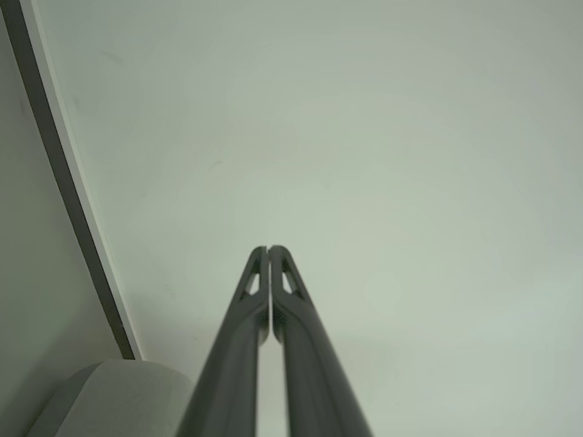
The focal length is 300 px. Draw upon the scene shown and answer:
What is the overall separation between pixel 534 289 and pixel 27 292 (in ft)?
3.960

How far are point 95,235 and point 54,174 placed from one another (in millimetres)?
165

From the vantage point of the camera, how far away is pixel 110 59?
531mm

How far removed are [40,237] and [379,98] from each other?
0.757 meters

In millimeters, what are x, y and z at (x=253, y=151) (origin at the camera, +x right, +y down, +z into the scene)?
(-80, -141, 624)

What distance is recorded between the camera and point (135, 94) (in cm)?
56.1

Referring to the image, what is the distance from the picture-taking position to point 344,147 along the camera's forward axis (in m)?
0.631

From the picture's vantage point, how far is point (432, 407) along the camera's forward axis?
103.0 centimetres

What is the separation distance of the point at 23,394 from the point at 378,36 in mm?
972

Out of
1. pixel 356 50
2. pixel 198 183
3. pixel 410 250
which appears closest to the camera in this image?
pixel 356 50

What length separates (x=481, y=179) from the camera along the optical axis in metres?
0.672

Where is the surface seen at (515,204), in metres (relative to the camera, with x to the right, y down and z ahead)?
(0.500, -0.030, 0.698)

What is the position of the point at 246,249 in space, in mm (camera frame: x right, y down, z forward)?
(-112, 77, 726)

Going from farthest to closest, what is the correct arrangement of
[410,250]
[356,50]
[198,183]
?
[410,250] → [198,183] → [356,50]

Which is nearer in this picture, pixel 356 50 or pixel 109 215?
pixel 356 50

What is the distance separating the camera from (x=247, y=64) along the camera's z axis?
1.812ft

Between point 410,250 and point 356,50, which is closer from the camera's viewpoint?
point 356,50

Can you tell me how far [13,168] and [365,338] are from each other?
37.68 inches

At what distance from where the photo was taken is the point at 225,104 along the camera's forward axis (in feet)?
1.901

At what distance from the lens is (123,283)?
29.95 inches

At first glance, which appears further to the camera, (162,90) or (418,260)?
(418,260)

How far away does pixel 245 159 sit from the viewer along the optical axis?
631 mm

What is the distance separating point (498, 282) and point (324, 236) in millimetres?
475
